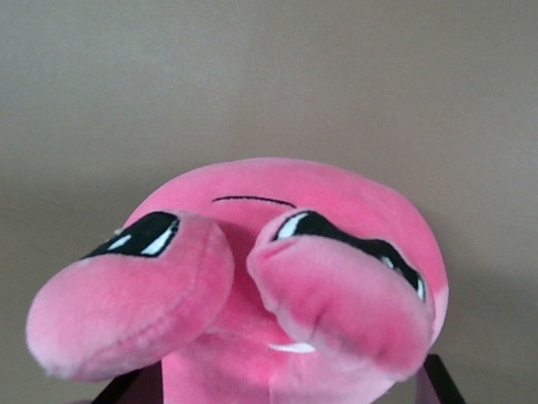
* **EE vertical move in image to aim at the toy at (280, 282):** up
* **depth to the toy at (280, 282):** 118 mm
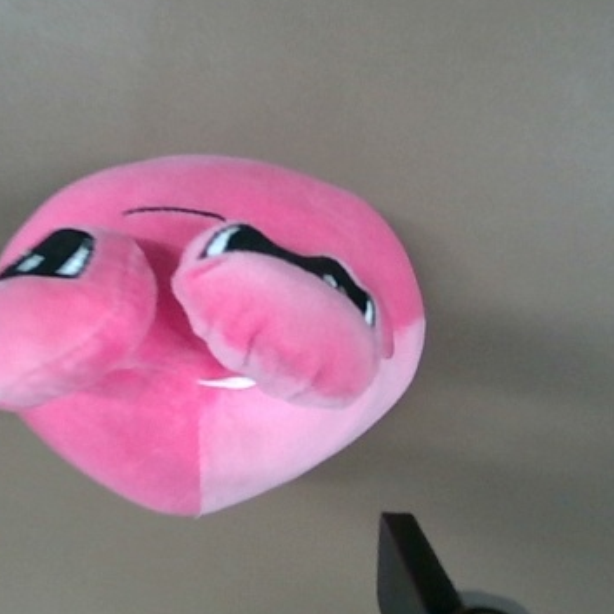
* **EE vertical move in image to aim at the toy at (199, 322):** up
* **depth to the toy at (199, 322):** 171 mm
